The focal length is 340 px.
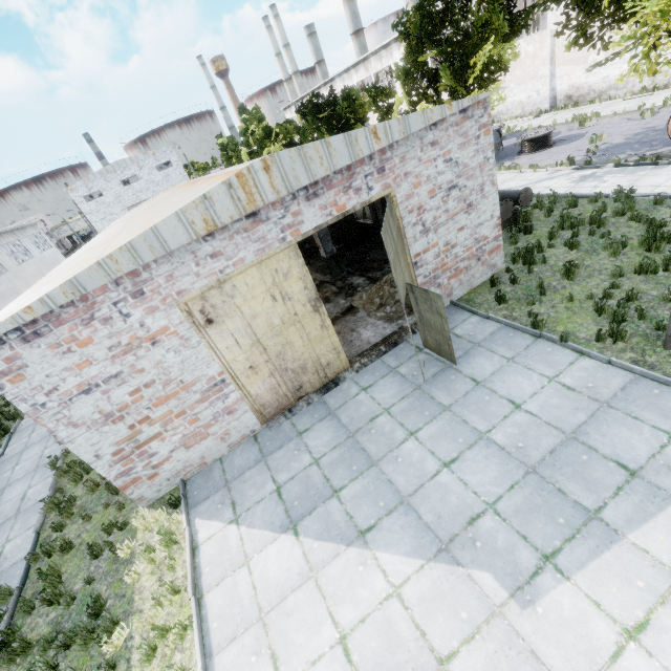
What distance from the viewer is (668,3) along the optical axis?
7.08 metres

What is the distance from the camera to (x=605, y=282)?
8.89 m

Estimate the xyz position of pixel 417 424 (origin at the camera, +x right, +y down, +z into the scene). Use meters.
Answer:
(1.81, 1.95, 7.39)

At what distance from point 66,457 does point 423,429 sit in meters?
11.9

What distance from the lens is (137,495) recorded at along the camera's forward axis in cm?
806

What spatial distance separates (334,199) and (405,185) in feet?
6.55

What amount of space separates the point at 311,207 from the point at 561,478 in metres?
7.04

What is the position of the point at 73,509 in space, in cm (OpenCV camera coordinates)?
(-711, 472, 912)

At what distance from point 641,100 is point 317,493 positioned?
29927mm

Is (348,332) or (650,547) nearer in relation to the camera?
(650,547)

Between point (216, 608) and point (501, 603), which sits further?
point (216, 608)

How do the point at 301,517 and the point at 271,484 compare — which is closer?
the point at 301,517

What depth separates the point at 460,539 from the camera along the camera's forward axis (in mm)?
5332

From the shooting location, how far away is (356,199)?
796 centimetres

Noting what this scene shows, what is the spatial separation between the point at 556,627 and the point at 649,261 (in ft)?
30.3

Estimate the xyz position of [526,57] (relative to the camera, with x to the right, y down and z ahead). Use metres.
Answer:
(14.94, -21.74, 26.20)

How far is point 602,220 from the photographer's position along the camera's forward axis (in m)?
10.9

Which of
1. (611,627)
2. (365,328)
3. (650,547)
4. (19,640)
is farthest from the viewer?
(365,328)

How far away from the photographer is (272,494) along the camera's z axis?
23.8 feet

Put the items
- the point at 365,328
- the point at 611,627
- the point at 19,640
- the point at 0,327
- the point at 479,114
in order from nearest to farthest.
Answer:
the point at 611,627, the point at 0,327, the point at 19,640, the point at 479,114, the point at 365,328

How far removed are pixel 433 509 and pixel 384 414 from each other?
2.45 m

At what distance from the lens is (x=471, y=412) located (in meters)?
7.14

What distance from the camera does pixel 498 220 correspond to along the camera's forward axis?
33.8 feet
